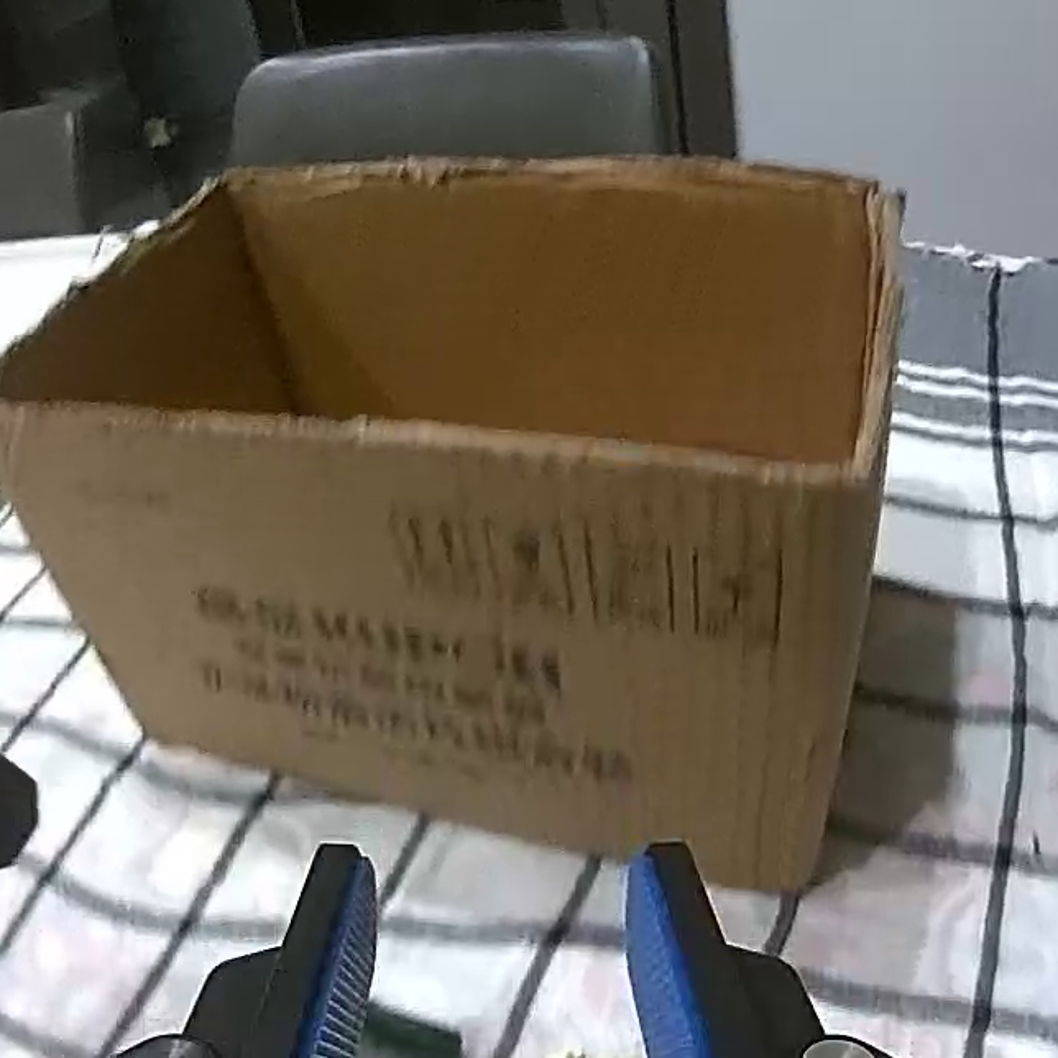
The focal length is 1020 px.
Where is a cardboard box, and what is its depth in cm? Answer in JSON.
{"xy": [470, 495], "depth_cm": 19.5}
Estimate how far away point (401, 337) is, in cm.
35.6
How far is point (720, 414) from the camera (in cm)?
33.2
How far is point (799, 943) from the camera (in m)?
0.258
